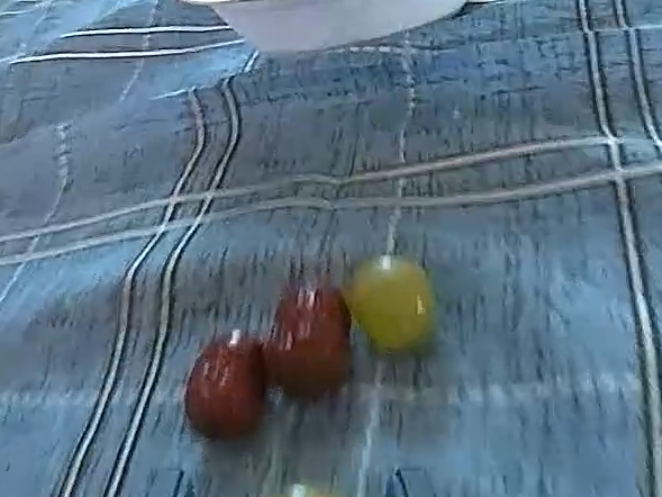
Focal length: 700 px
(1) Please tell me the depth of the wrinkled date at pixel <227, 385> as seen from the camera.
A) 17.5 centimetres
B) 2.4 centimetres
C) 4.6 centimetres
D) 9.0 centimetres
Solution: A
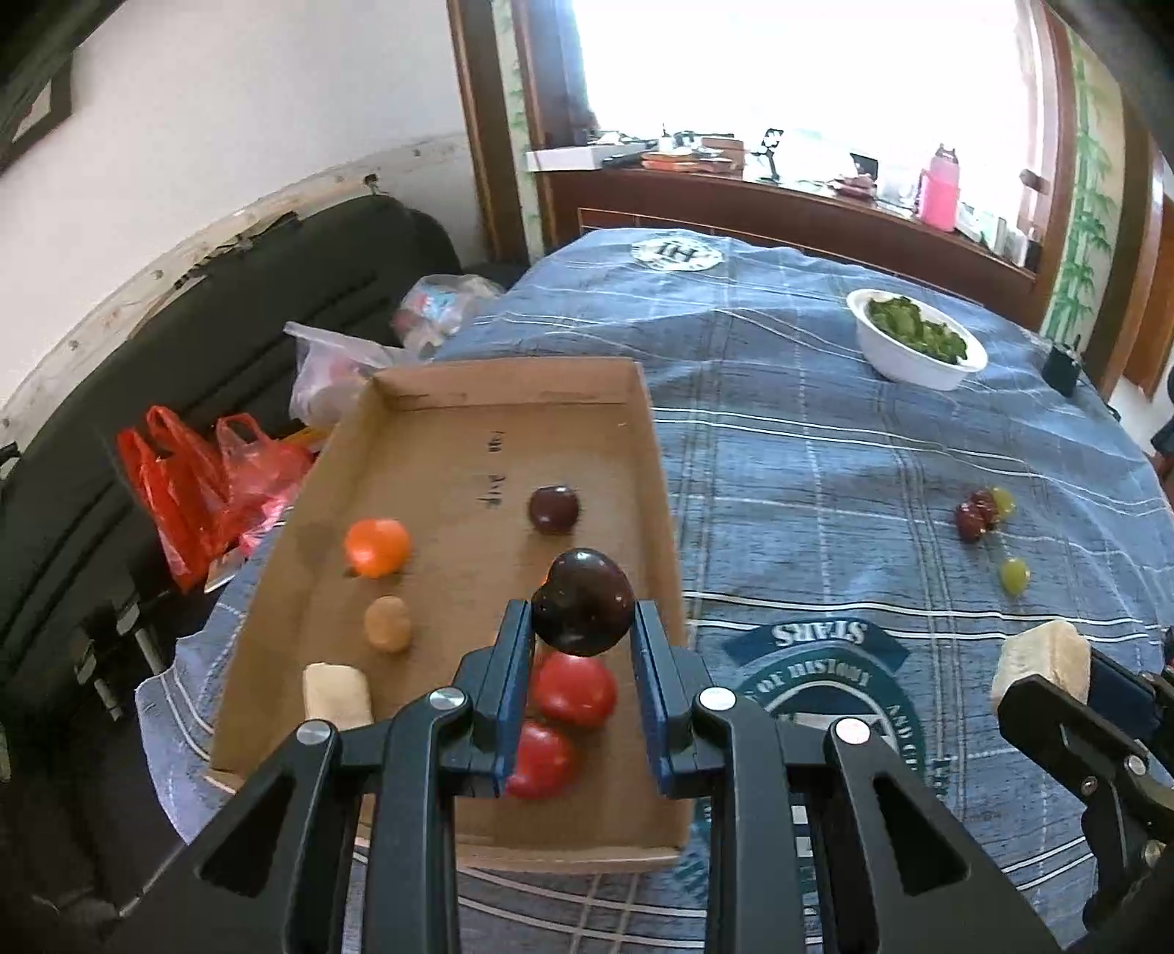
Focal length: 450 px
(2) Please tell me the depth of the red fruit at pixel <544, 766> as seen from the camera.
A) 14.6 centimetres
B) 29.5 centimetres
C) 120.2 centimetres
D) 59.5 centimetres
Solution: A
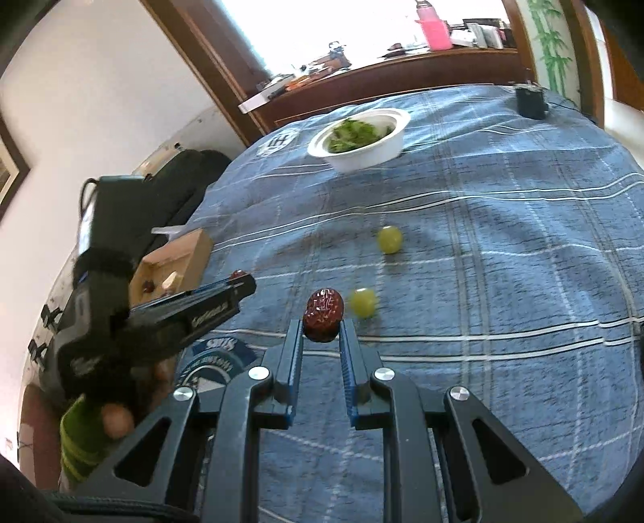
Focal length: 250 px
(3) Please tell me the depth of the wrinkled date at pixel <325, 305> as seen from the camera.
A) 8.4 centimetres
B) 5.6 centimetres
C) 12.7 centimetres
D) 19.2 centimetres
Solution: C
